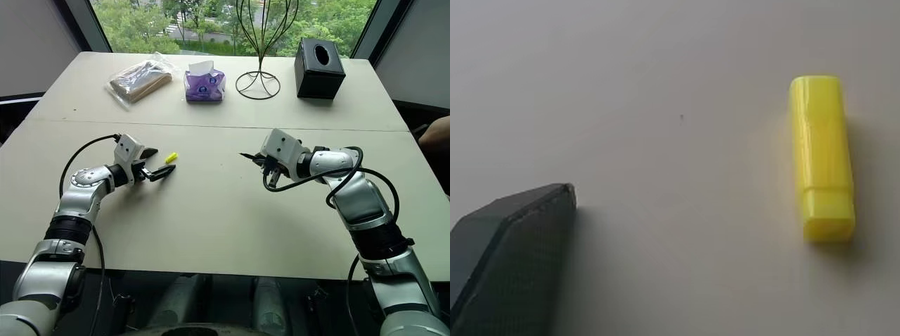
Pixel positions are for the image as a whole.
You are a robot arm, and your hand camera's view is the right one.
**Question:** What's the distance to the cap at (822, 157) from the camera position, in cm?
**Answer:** Approximately 9.5 centimetres.

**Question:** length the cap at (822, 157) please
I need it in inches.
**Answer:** 1.2 inches end to end.

